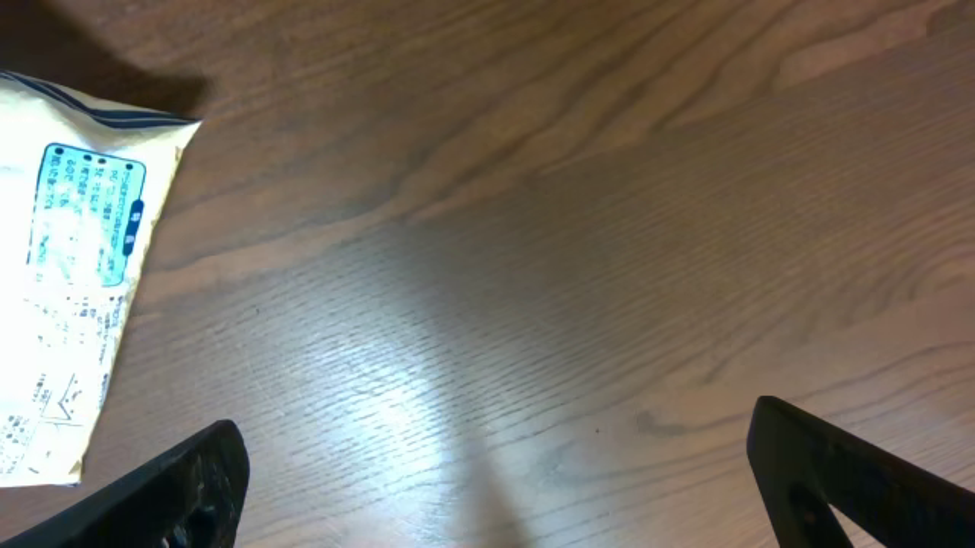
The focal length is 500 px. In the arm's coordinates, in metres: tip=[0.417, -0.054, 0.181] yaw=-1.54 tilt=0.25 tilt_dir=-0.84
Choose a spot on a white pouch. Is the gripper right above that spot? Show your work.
White pouch: pixel (89, 149)
Where the gripper would land: (420, 245)
Error right in the picture ≈ -0.132 m
Error up in the picture ≈ 0.052 m
Picture right, in the arm's axes = (cos(yaw), sin(yaw)) = (cos(-1.54), sin(-1.54)) = (0.031, -1.000)
Picture up, in the arm's axes = (-sin(yaw), cos(yaw)) = (1.000, 0.031)
Move = error right × picture right + error up × picture up = -0.132 × (0.031, -1.000) + 0.052 × (1.000, 0.031) = (0.048, 0.134) m
Target = tip + move = (0.417, -0.054) + (0.048, 0.134) = (0.465, 0.080) m
Distance to move = √(0.048² + 0.134²) = 0.142 m
Lined up (within 0.02 m)? 0.142 ≥ 0.02, so no
